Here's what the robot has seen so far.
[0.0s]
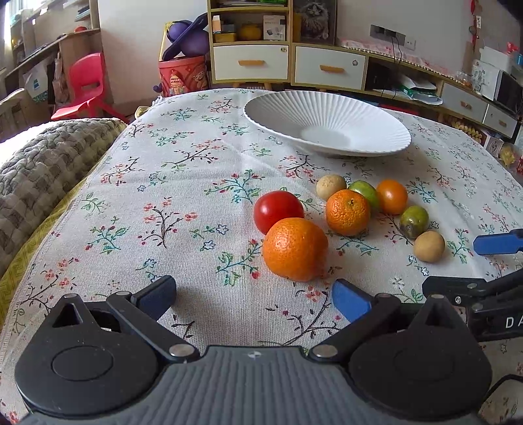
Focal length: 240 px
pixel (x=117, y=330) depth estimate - 8.2cm
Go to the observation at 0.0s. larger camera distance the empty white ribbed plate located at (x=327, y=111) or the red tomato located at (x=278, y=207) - the empty white ribbed plate
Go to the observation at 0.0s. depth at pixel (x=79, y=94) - 99.3cm
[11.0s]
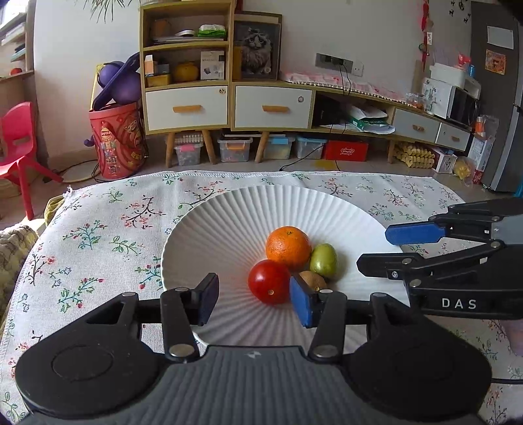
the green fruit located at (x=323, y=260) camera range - 20.3cm
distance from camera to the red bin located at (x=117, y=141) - 94.4cm
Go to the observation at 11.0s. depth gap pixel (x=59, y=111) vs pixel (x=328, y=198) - 69.5cm
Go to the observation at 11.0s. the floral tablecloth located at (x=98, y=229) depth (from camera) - 24.5cm
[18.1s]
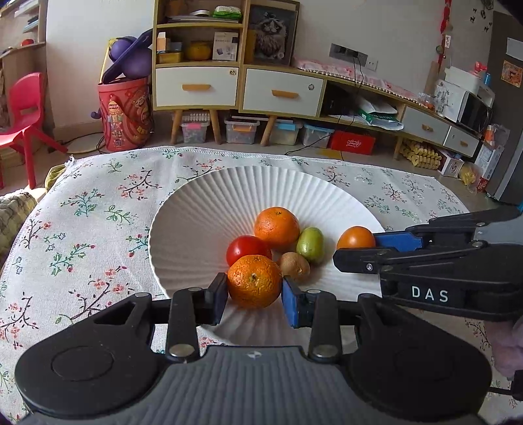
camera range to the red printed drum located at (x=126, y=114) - 92.4cm
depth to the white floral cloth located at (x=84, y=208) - 23.3cm
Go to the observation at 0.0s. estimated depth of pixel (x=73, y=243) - 16.8cm
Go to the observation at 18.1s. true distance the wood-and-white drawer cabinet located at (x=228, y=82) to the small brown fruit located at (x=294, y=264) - 98.4cm
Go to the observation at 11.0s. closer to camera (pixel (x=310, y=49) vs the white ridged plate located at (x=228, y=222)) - the white ridged plate located at (x=228, y=222)
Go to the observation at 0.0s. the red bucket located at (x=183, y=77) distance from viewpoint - 103.2cm
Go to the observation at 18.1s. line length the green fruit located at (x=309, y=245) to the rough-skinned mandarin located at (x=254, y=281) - 8.3cm
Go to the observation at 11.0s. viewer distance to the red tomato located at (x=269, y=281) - 17.9cm
